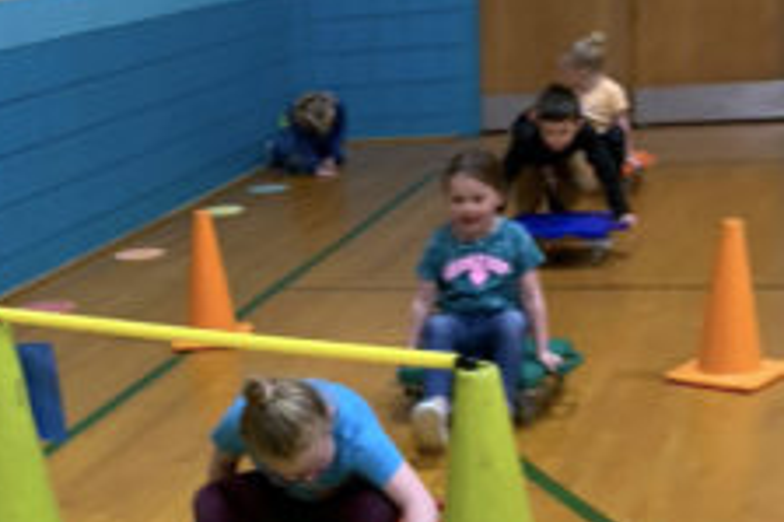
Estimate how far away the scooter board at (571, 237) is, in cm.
562.1
